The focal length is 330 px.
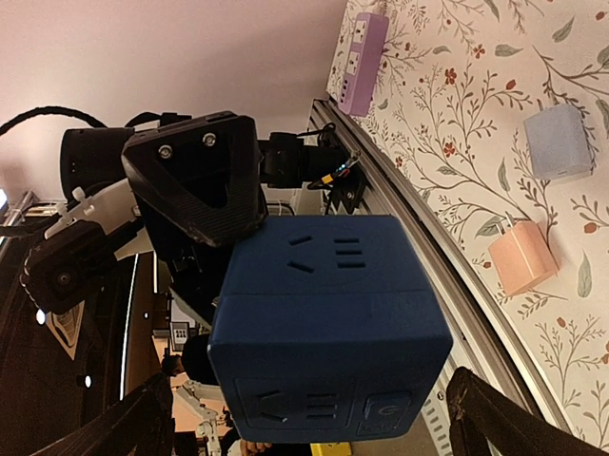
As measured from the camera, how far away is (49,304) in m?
0.130

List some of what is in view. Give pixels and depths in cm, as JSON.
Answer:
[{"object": "pale blue block", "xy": [561, 142], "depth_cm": 15.6}]

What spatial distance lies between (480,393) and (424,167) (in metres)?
0.300

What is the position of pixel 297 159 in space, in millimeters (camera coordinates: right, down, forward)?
(-13, -105, 499)

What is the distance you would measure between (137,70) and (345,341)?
26.86 inches

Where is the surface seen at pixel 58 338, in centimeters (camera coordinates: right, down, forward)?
(-255.6, 116.3, 255.0)

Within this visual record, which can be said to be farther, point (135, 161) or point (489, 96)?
point (489, 96)

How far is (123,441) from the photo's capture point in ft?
0.201

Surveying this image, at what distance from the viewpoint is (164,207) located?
0.118 metres

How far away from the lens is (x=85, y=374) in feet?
10.222

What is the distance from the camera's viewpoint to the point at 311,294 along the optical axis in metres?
0.082

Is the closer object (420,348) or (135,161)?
(420,348)

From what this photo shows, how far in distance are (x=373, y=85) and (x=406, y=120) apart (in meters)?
0.105

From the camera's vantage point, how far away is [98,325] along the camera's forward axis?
3658mm

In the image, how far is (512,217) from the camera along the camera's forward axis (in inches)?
8.91

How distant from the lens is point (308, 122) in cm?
71.4

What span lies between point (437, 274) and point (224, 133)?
0.870 feet

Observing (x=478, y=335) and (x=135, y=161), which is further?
(x=478, y=335)
